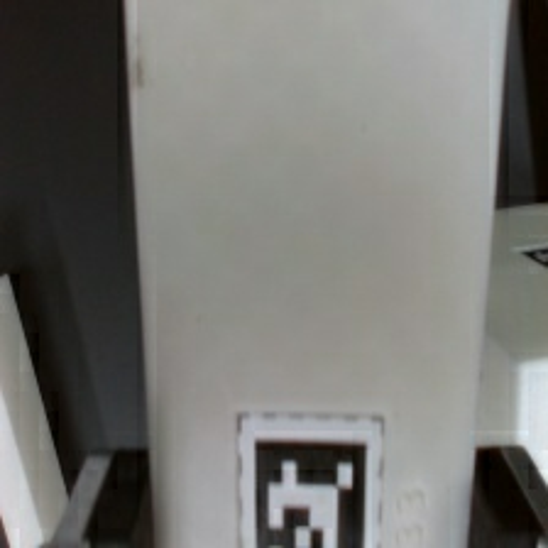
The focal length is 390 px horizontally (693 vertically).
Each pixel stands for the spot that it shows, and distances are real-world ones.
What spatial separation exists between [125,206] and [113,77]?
0.044 meters

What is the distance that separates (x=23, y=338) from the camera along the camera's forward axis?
244 mm

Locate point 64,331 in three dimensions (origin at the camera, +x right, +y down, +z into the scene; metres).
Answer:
(-0.138, 0.023, 0.251)

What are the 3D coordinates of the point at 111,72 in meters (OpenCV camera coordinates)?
(-0.100, -0.067, 0.232)

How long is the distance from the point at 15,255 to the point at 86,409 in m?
0.070

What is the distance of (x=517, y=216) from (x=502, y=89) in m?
0.046

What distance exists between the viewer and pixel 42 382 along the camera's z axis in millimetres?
254

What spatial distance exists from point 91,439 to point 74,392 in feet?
0.069

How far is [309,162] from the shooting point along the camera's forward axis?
6.1 cm

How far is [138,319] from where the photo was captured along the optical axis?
25.2 centimetres

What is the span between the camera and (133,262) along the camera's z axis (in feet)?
0.812

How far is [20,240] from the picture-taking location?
0.242 m

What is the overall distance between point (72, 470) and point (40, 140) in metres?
0.124

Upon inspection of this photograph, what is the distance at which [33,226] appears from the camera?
0.792ft

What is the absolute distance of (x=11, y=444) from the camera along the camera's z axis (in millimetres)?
228

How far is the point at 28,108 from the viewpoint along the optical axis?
233mm

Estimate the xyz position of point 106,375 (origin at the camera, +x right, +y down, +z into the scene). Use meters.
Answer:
(-0.113, 0.039, 0.256)
